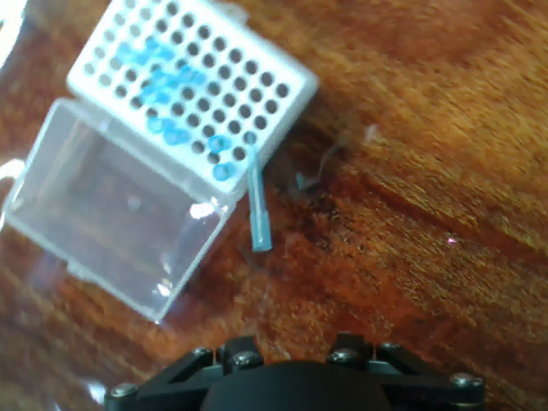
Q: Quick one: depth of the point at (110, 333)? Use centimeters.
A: 38.3 centimeters
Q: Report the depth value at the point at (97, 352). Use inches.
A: 15.2 inches
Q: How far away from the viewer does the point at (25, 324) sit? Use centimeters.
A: 39.0 centimeters
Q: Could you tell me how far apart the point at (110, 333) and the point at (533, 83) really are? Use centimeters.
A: 33.4 centimeters
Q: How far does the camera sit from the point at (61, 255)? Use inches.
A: 13.4 inches
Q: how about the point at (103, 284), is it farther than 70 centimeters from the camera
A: no
